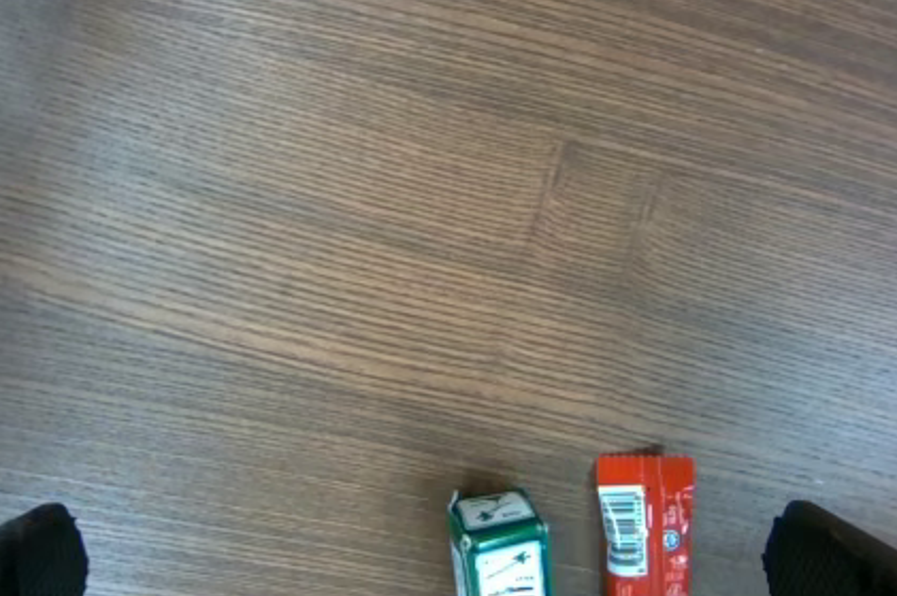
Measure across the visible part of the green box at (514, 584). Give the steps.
Physical size ≈ 3.1 cm
Opposite edges: (458, 591), (551, 581)
Apparent size = √((551 − 458)² + (591 − 581)²) = 94 px
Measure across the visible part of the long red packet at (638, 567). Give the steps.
Physical size ≈ 3.0 cm
Opposite edges: (608, 567), (689, 567)
Apparent size = 689 − 608 = 81 px
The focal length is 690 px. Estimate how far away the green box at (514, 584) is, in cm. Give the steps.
Depth = focal length × physical size ÷ apparent size = 690 × 3.1 ÷ 94 = 22.8 cm
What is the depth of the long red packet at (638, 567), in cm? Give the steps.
Depth = focal length × physical size ÷ apparent size = 690 × 3.0 ÷ 81 = 25.6 cm
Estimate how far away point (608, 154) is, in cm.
24.0
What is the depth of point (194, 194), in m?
0.23
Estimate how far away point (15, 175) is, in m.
0.22
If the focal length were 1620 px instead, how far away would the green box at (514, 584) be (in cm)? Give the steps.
Depth = focal length × physical size ÷ apparent size = 1620 × 3.1 ÷ 94 = 53.4 cm
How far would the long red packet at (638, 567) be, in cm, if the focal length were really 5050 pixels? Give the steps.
Depth = focal length × physical size ÷ apparent size = 5050 × 3.0 ÷ 81 = 187.0 cm
